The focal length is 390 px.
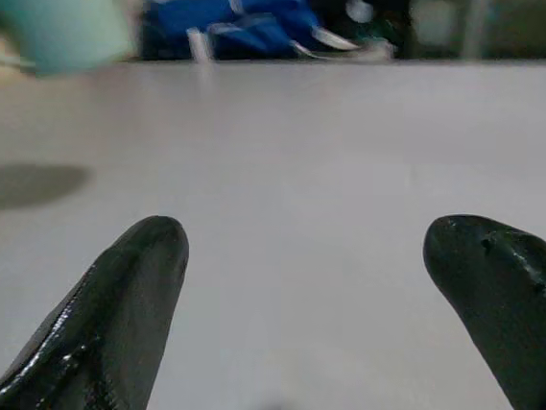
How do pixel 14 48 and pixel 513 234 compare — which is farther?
pixel 14 48

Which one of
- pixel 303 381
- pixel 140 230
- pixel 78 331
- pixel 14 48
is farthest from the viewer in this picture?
pixel 14 48

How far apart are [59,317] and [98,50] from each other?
25.2 cm

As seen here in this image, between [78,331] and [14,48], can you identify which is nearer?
[78,331]

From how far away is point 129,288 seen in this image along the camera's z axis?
0.069 m

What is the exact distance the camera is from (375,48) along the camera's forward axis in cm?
76.6

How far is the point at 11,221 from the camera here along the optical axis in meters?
0.280

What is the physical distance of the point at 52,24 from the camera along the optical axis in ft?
0.811

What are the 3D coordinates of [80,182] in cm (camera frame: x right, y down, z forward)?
(-15.9, -1.8, 32.3)

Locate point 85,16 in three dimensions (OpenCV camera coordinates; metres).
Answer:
(-0.122, -0.122, 0.255)

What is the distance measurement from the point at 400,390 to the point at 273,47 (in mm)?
779

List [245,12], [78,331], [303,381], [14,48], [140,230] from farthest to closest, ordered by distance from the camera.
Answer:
1. [245,12]
2. [14,48]
3. [303,381]
4. [140,230]
5. [78,331]

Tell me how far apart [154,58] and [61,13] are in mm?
686

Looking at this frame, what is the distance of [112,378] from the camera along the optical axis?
0.205 feet

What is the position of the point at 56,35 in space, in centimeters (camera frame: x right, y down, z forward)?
(-13.9, -10.9, 25.1)

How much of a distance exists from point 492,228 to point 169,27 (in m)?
0.901

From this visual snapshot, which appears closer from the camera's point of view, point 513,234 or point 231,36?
point 513,234

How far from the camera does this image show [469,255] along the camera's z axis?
0.084 meters

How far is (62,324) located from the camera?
0.061 metres

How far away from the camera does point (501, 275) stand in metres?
0.074

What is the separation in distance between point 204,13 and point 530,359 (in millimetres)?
880

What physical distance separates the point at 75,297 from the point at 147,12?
3.039 ft

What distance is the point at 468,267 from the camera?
3.34 inches
